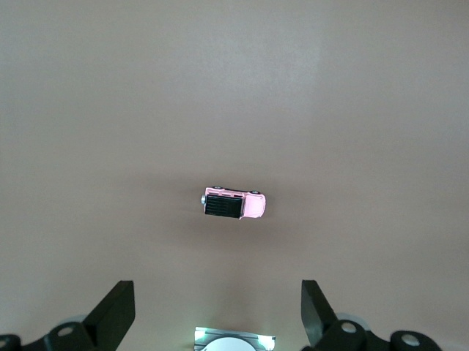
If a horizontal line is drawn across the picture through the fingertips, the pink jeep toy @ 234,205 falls above it.
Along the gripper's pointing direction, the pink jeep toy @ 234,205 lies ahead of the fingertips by 0.395 m.
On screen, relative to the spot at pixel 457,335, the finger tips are higher.
